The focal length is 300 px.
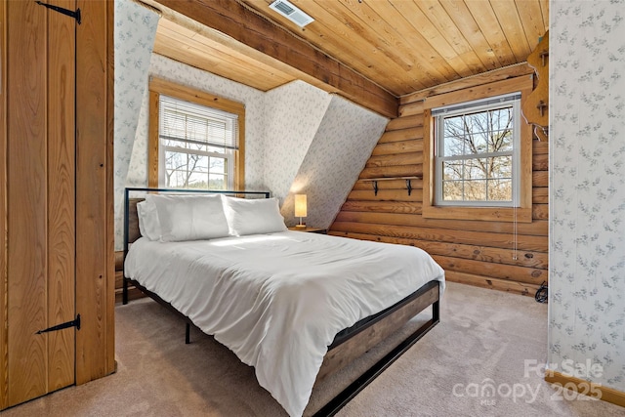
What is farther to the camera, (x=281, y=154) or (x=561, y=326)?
(x=281, y=154)

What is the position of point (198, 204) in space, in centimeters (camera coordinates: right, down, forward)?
(-110, -4, 294)

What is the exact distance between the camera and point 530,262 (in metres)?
3.22

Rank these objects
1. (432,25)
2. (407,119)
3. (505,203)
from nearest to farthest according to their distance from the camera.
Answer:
(432,25) < (505,203) < (407,119)

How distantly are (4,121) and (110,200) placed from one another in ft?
1.83

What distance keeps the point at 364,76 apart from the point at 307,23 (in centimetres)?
123

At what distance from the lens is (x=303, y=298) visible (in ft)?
4.55

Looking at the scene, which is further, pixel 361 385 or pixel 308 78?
pixel 308 78

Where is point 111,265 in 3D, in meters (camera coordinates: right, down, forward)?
(-1.15, 0.32, 1.74)

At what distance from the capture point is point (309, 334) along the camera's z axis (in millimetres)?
1315

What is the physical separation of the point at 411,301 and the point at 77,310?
2011 mm

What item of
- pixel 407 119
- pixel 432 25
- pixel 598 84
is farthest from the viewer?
pixel 407 119

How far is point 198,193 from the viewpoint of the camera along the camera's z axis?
3.51 m

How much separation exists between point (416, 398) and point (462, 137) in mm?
3163

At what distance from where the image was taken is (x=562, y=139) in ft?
5.56

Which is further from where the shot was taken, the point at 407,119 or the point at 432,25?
the point at 407,119

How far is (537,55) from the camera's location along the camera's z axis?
2002 millimetres

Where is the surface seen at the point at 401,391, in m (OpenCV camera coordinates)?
(0.48, 0.98, 1.63)

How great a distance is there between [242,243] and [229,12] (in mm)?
1763

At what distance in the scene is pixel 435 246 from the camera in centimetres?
390

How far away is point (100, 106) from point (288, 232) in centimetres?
213

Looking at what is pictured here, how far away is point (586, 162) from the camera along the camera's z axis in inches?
63.6

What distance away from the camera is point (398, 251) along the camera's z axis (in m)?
2.26
